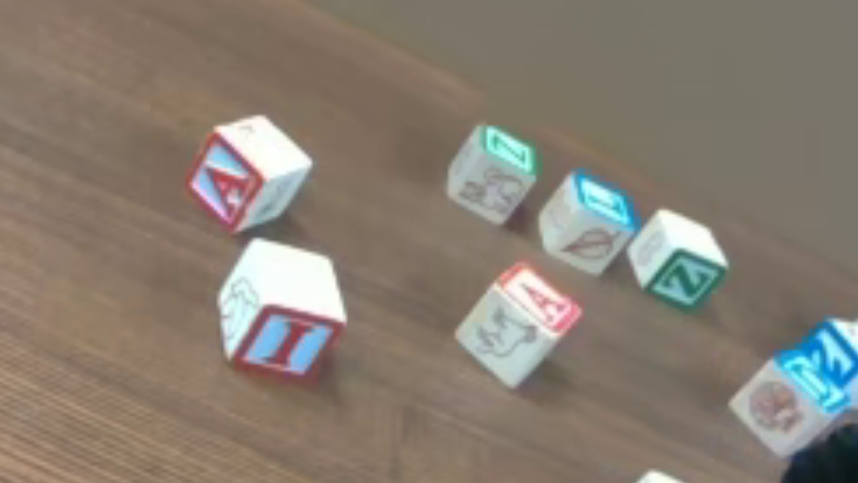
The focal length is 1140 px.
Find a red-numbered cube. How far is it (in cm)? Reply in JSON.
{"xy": [250, 169], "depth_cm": 41.3}
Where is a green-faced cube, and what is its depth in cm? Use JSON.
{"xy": [677, 260], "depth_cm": 52.5}
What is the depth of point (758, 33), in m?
0.61
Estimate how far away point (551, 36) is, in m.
0.63
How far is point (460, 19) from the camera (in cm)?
62.9
